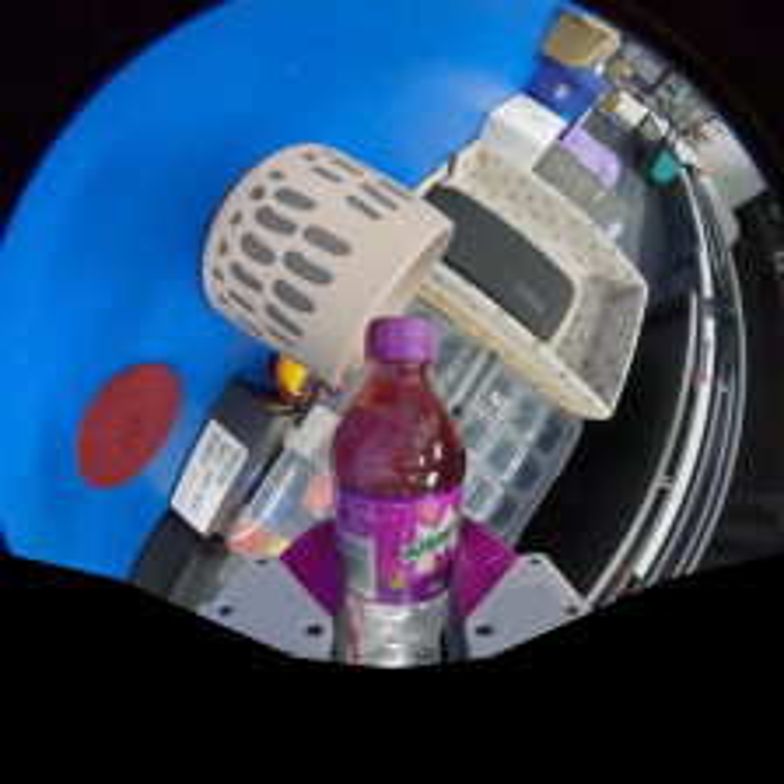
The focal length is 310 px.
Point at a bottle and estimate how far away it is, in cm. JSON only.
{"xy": [397, 456], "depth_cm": 9.6}
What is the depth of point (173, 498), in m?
0.214
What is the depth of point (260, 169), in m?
0.087
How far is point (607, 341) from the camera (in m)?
0.363
